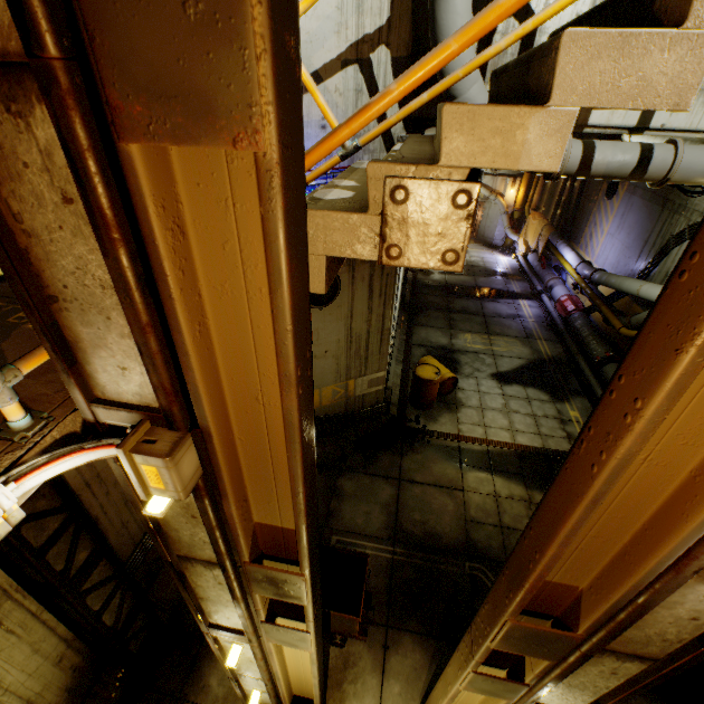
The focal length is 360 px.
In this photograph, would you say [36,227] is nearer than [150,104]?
No

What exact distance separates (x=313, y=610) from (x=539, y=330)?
14604 mm

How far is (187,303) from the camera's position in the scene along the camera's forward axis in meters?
1.38

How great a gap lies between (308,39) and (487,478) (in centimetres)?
911

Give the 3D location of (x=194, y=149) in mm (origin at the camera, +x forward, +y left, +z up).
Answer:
(1168, 513, 662)

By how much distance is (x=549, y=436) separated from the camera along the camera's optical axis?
9.92m

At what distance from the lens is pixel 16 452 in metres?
1.72

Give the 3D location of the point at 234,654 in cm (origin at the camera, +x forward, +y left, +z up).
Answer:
(374, 123, -316)

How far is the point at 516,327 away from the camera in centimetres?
1475

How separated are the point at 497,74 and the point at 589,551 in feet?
10.6

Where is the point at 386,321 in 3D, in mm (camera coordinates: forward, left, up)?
(7895, -752, 677)

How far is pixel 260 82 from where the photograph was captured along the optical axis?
35.1 inches

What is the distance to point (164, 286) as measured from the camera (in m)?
1.29

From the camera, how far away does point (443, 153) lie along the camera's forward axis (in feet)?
5.35

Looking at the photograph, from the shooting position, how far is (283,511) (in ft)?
7.63

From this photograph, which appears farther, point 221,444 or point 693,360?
point 221,444

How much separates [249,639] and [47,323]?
3519 mm

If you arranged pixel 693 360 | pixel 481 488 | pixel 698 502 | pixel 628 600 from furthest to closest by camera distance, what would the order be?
pixel 481 488
pixel 628 600
pixel 698 502
pixel 693 360

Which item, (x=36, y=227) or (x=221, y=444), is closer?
(x=36, y=227)

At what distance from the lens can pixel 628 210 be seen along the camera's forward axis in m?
13.7

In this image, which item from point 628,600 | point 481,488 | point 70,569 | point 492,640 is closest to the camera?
point 628,600

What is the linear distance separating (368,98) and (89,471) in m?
6.48

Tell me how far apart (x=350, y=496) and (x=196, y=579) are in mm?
5529
